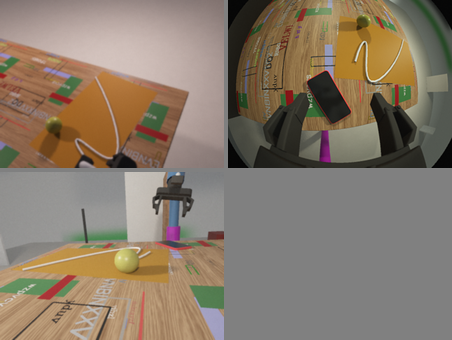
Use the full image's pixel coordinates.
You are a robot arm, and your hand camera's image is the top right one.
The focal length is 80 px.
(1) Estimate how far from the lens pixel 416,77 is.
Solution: About 29.2 centimeters from the camera.
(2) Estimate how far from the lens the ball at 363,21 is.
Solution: About 20.0 centimeters from the camera.
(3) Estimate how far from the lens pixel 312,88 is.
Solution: About 19.3 centimeters from the camera.
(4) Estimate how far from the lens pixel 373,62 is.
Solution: About 23.8 centimeters from the camera.
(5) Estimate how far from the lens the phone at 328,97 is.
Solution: About 19.9 centimeters from the camera.
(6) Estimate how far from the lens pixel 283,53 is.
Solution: About 19.0 centimeters from the camera.
